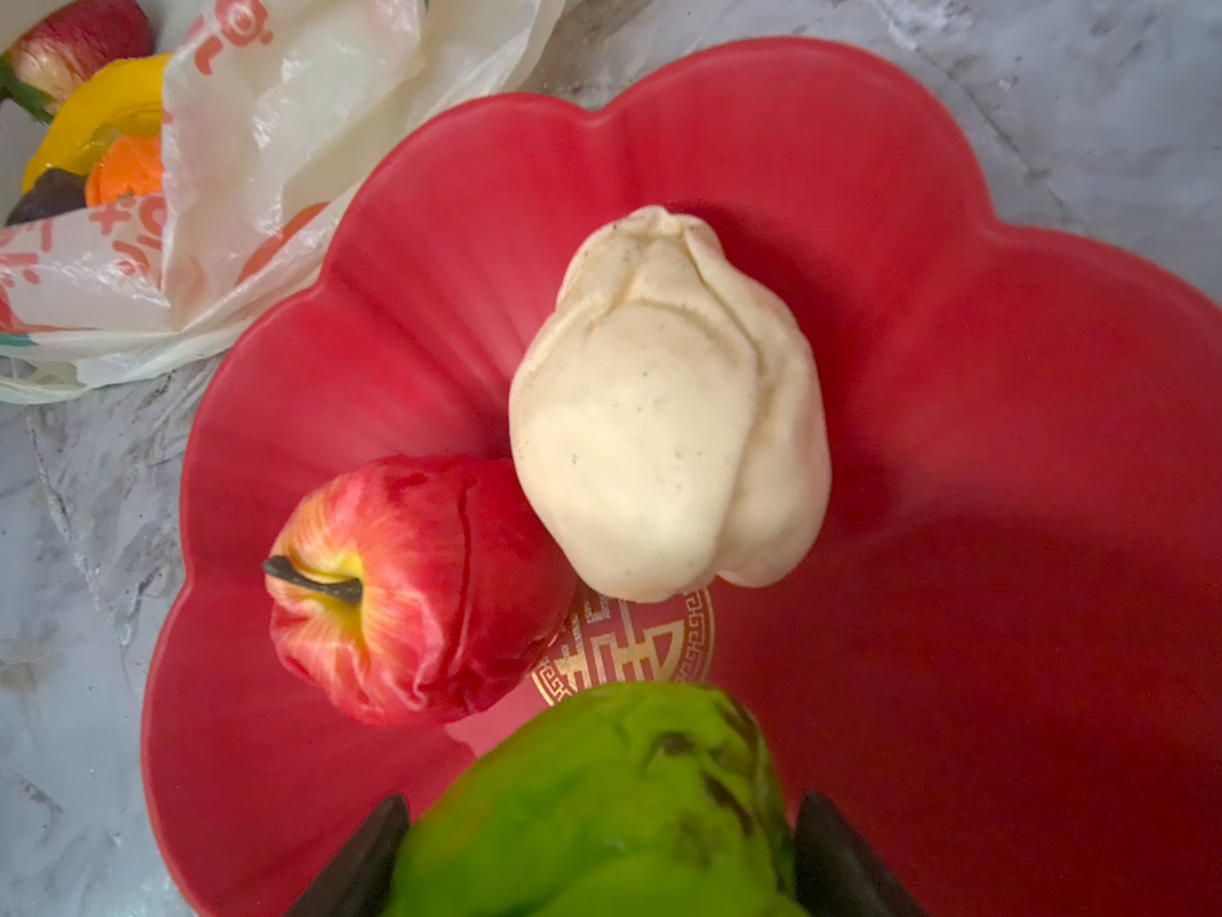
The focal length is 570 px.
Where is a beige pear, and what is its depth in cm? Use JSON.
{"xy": [669, 411], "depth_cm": 9.9}
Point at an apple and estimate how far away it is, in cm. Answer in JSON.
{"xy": [413, 593], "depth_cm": 11.5}
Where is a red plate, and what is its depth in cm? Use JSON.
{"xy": [1032, 435], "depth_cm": 10.9}
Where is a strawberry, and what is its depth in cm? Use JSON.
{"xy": [71, 49], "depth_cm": 24.4}
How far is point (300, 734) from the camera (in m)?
0.169
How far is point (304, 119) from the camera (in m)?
0.197
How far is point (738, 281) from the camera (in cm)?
10.6
